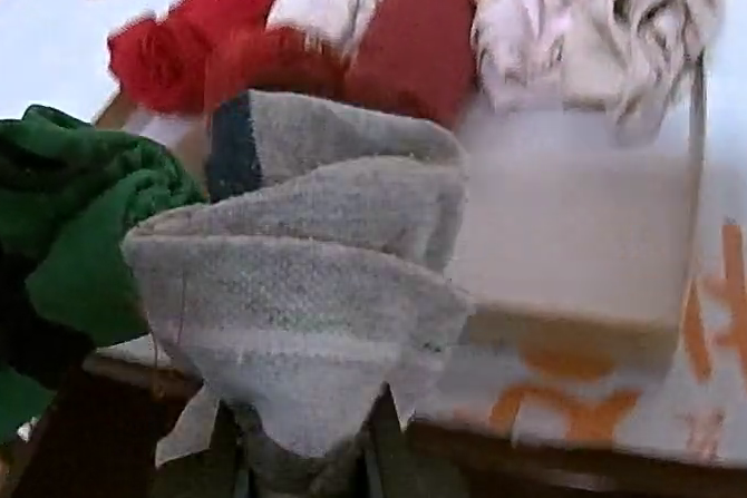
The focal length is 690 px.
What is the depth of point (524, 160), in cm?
29.1
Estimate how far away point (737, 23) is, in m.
0.306
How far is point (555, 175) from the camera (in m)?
0.280
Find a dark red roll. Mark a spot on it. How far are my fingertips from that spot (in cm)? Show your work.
Where the fingertips would meet: at (305, 414), depth ≈ 12.9 cm
Dark red roll: at (281, 59), depth ≈ 32.7 cm
Ahead = object depth - fingertip depth = 32.7 - 12.9 = 19.8 cm
Right of the fingertips ≈ -1.0 cm
Down from the fingertips ≈ -11.7 cm
Distance = sqrt(ahead^2 + right^2 + down^2) = sqrt(19.8^2 + (-1.0)^2 + (-11.7)^2) = 23.0 cm
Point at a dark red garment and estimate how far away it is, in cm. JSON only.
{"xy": [411, 64], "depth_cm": 28.9}
